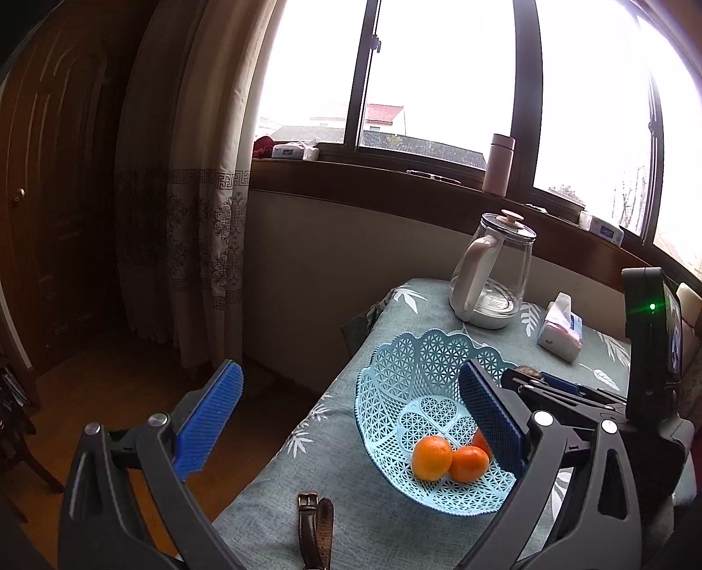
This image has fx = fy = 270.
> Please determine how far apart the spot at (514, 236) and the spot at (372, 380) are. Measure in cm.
About 33.0 centimeters apart.
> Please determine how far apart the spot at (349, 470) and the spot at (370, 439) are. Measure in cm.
About 3.8 centimeters apart.
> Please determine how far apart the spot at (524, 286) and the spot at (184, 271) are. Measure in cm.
About 104.1 centimeters apart.
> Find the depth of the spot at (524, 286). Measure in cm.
About 43.2 centimeters from the camera.
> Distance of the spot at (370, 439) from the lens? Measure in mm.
It's roughly 202 millimeters from the lens.
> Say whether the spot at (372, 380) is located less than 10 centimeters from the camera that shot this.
No.
